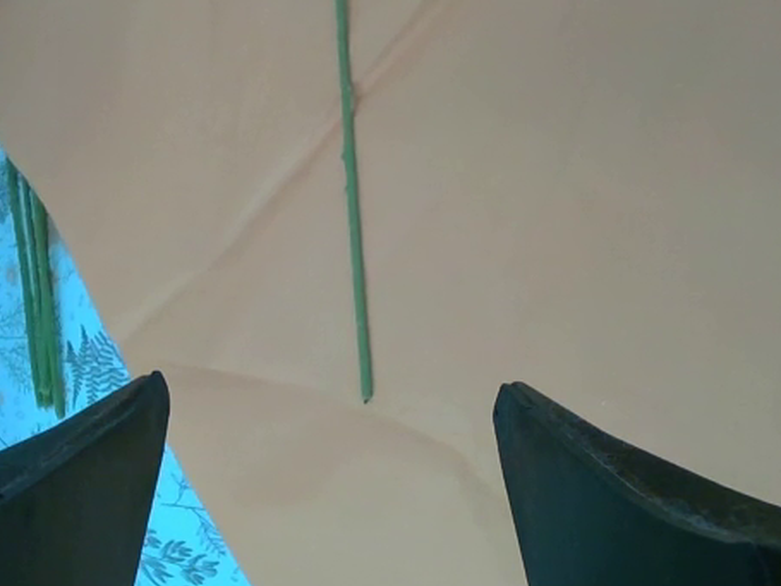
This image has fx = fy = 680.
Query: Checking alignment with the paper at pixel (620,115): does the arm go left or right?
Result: right
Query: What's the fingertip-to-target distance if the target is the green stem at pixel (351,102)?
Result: 25.3 centimeters
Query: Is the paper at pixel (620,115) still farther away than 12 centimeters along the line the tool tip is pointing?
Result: yes
